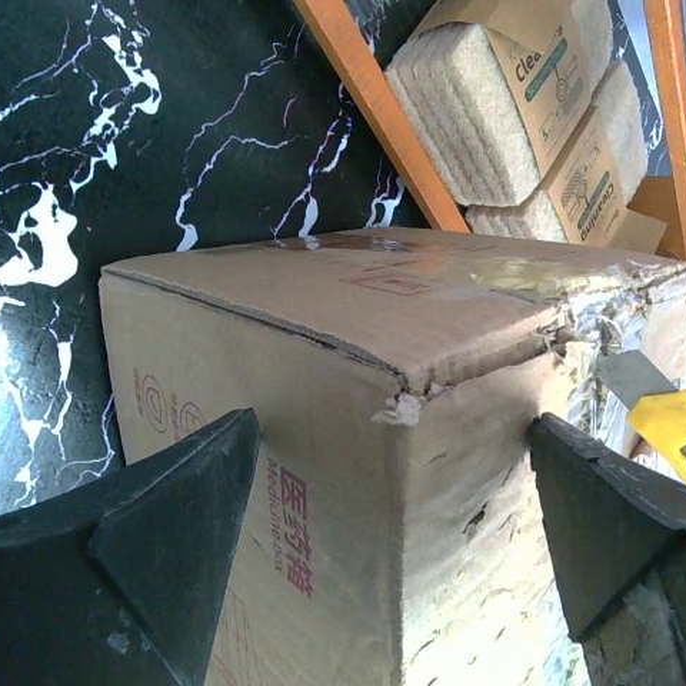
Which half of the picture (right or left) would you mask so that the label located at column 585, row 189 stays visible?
left
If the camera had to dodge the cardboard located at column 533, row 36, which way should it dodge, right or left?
left
